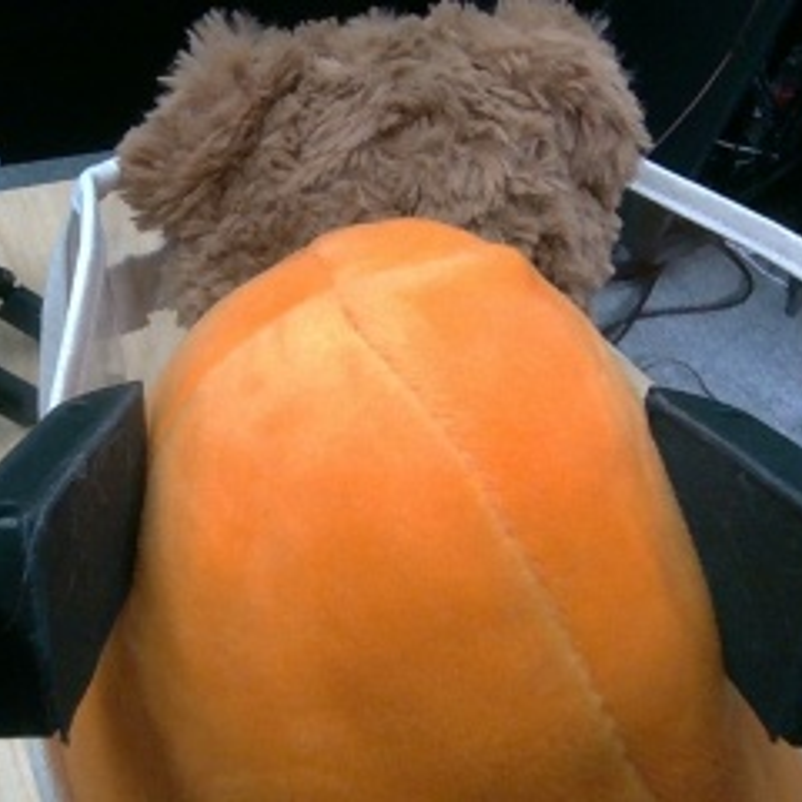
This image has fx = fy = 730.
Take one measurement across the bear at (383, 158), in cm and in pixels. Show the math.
Actual size ≈ 14.1 cm
Edge pixels: (121, 170), (642, 148)
Size in the image = √((642 - 121)² + (170 - 148)²) = 521 px
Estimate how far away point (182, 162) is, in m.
0.189
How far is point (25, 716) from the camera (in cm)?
7.1
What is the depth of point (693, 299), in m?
1.625
